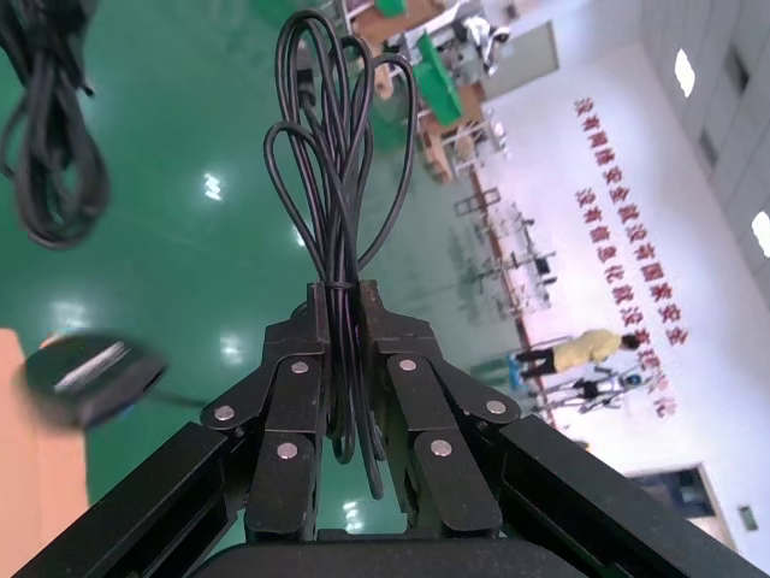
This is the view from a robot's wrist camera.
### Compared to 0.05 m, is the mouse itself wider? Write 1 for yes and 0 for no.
1

